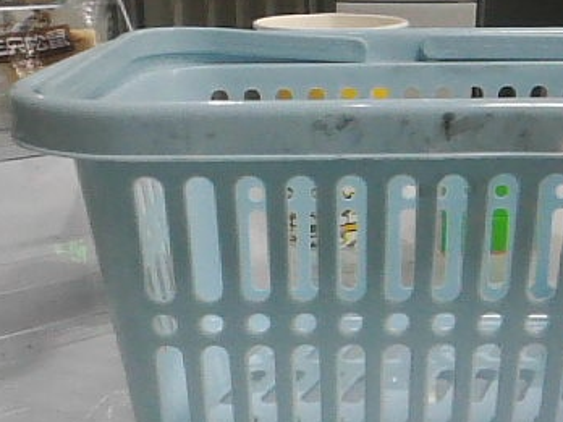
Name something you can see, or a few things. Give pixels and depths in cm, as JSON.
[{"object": "yellow paper popcorn cup", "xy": [313, 20], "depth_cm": 68.0}]
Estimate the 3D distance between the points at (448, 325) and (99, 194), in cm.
14.7
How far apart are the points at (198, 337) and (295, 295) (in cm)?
4.4
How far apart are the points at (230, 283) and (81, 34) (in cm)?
34.6
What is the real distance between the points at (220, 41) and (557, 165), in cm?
25.5
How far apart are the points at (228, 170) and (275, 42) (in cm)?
20.3
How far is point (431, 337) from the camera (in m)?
0.33
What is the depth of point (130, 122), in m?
0.27
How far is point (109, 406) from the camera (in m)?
0.44
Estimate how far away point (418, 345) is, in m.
0.33
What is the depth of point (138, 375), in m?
0.34
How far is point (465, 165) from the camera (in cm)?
29.4
